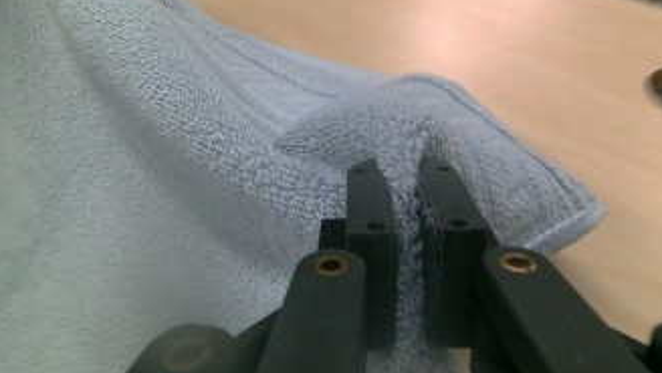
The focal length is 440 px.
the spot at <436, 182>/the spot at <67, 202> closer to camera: spot at <436, 182>
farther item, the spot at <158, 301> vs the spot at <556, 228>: spot at <158, 301>
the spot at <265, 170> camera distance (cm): 14.2
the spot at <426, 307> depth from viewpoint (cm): 8.6
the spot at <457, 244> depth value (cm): 7.7
